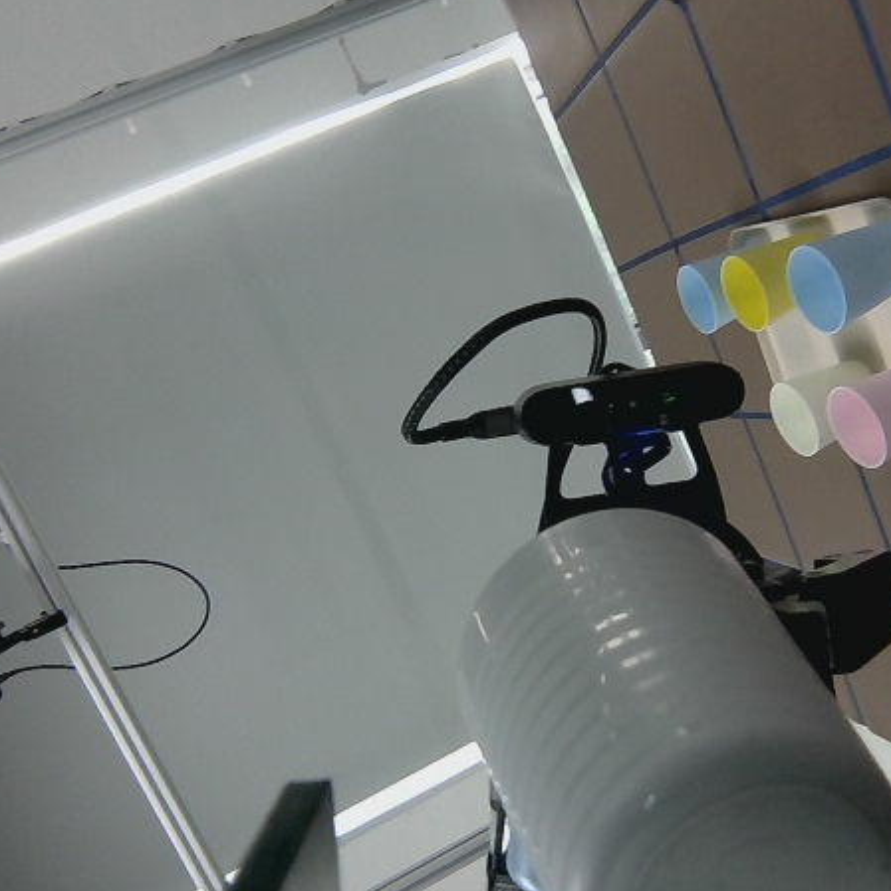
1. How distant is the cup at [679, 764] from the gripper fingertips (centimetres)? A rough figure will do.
2
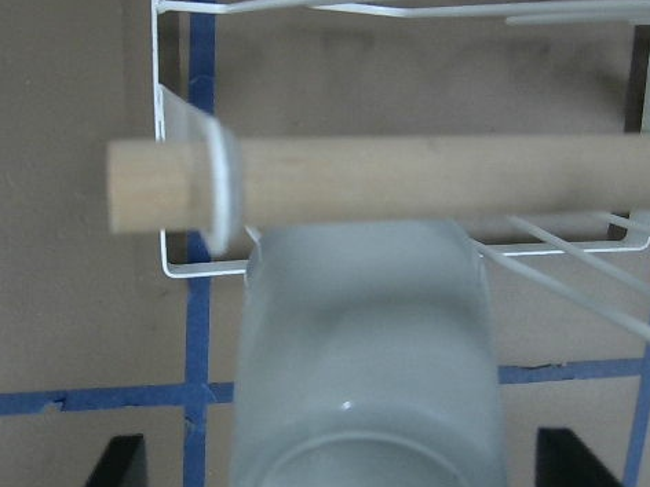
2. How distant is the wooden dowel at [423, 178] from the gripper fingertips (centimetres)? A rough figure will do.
9
